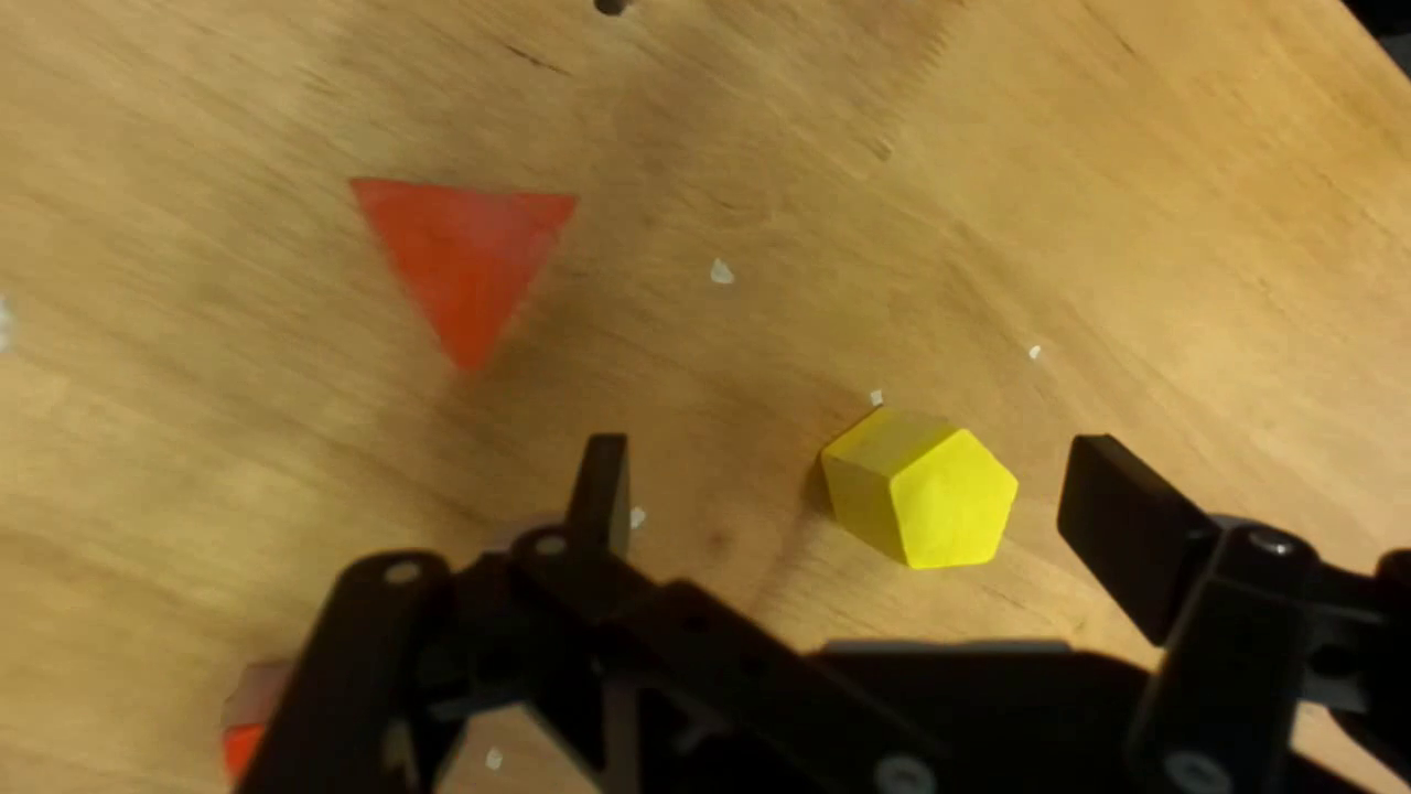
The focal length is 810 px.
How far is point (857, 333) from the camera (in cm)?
24.5
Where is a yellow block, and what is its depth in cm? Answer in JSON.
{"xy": [932, 495], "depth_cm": 21.5}
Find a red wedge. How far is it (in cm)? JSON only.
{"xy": [470, 260], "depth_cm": 20.9}
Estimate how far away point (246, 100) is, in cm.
19.2
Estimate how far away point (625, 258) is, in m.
0.22
